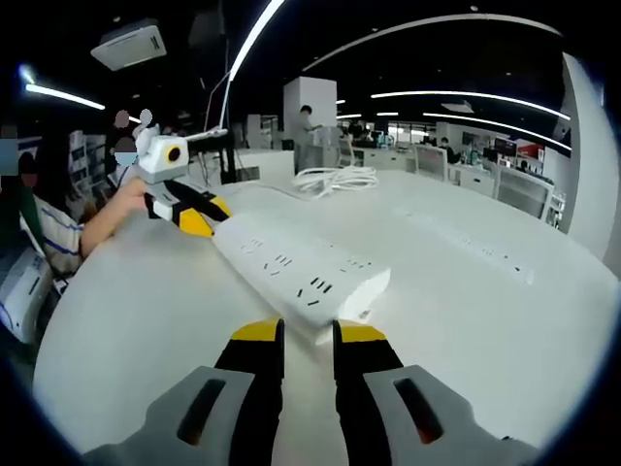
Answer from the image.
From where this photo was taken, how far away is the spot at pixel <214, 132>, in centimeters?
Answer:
Its depth is about 61.2 cm.
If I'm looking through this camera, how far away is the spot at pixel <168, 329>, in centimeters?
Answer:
12.7 cm from the camera.
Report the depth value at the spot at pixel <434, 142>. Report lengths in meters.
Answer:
Somewhere near 4.135 m.
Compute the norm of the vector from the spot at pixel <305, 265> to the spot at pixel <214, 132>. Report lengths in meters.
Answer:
Close to 0.670 m.
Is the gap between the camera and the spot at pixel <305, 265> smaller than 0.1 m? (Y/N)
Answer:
N.
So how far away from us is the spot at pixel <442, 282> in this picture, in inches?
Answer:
About 7.2 in.
